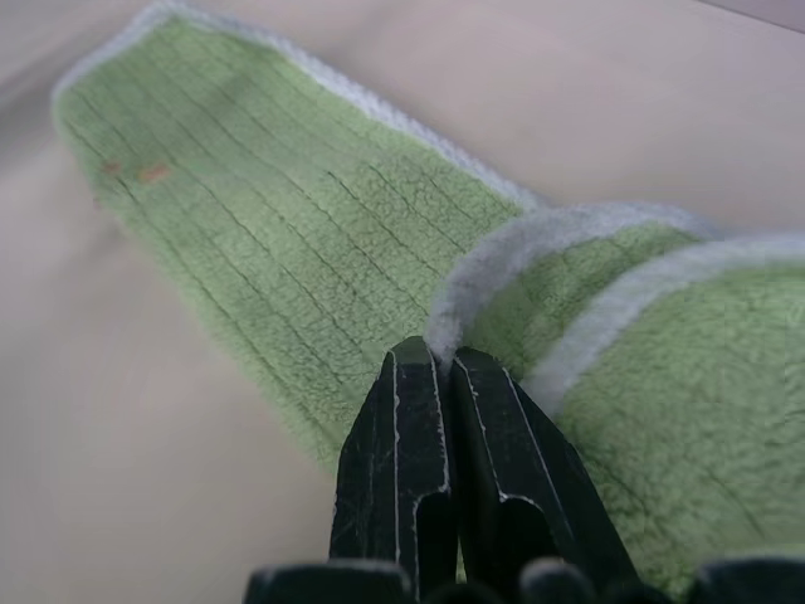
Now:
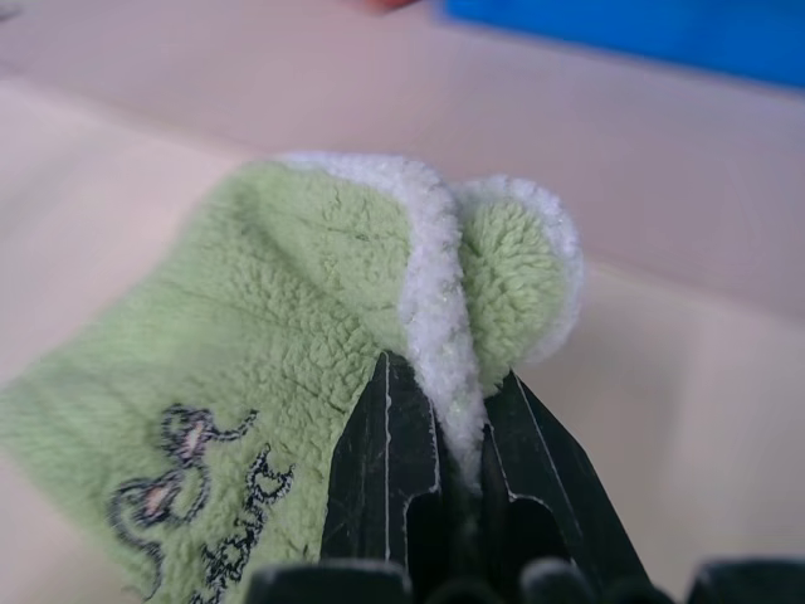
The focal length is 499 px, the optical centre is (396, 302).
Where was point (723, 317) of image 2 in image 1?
out of view
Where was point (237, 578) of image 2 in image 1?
out of view
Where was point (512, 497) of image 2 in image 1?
on the gripper
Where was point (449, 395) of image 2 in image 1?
moved
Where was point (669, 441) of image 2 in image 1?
out of view
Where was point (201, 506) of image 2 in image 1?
out of view
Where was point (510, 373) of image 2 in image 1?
on the gripper
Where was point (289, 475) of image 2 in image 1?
out of view
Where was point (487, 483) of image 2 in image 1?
on the gripper
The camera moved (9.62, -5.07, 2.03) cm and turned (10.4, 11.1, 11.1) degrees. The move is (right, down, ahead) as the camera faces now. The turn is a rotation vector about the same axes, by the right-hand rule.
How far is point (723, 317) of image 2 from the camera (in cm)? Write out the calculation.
In image 1: out of view, so can't triangulate
Estimated depth ≈ 16.7 cm
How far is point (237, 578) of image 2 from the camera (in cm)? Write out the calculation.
In image 1: out of view, so can't triangulate
Estimated depth ≈ 8.5 cm
